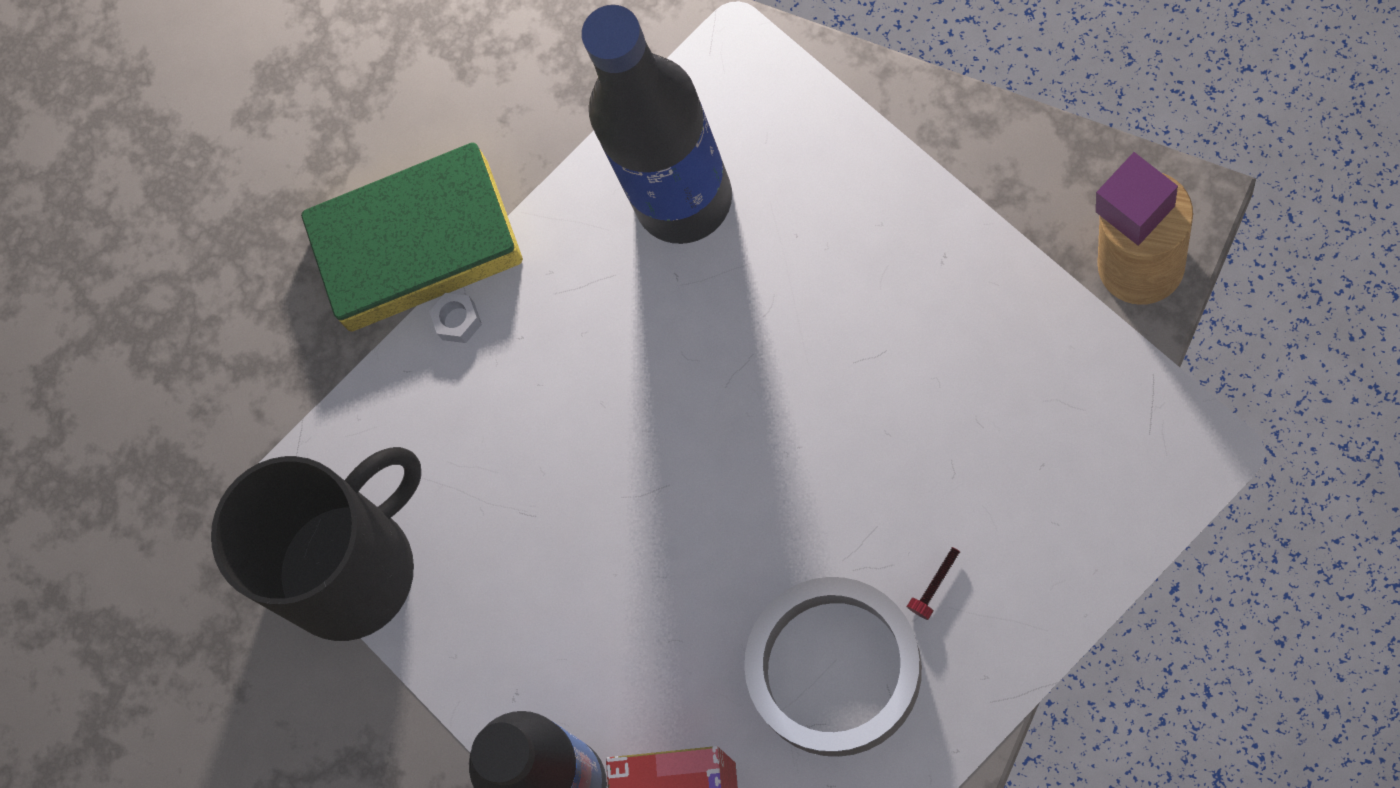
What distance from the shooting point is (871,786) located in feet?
4.103

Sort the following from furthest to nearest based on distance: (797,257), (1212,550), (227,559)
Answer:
(1212,550) → (797,257) → (227,559)

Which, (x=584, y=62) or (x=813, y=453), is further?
(x=584, y=62)

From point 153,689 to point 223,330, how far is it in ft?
0.725

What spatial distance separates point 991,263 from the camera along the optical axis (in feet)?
4.344

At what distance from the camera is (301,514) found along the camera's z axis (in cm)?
132.4

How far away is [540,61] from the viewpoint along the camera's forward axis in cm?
140.5

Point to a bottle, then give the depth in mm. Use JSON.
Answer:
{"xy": [532, 755], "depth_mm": 1147}

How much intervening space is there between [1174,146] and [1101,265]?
1.031m

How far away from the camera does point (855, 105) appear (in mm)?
1365

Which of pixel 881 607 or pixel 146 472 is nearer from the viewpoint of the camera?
pixel 881 607

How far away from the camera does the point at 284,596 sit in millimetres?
1327

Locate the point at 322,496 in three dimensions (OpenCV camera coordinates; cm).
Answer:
(-21.8, 5.9, 131.0)

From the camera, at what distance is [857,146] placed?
1357 mm

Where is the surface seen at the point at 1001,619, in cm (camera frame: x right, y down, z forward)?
(16.8, 12.6, 126.5)

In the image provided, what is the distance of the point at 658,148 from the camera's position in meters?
1.222

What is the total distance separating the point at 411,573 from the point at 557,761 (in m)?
0.197

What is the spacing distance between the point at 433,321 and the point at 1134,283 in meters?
0.410

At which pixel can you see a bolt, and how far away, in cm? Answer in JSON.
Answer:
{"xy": [932, 588], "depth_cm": 126.7}
